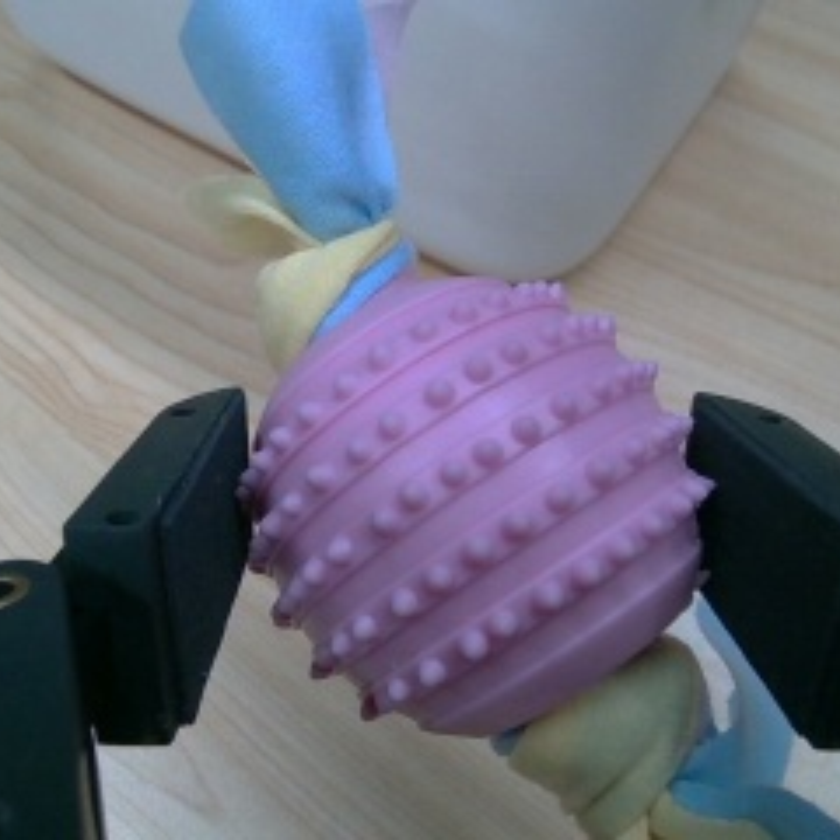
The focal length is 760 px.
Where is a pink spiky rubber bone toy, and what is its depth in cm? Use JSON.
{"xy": [470, 484], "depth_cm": 7.8}
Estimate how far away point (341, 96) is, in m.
0.093
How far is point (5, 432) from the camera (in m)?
0.225
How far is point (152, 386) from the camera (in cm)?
23.0
